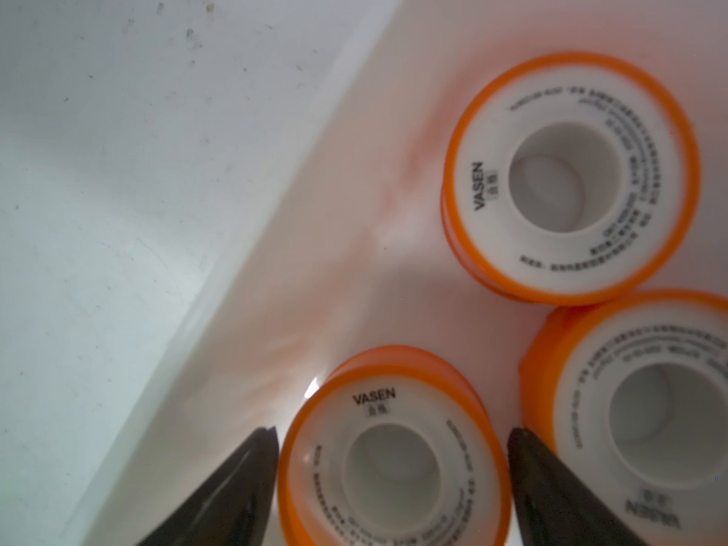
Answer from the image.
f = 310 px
proximity winner point x=326, y=429 vs point x=400, y=278 ... Point x=326, y=429.
point x=614, y=198 observed depth ... 8.2 cm.
closer: point x=289, y=41 or point x=638, y=353 ... Point x=638, y=353.
point x=159, y=276 camera depth ... 15.0 cm.
direct distance point x=400, y=278–point x=159, y=276 ... 11.3 cm.
straight-line distance point x=326, y=429 to point x=289, y=41 ... 14.8 cm.
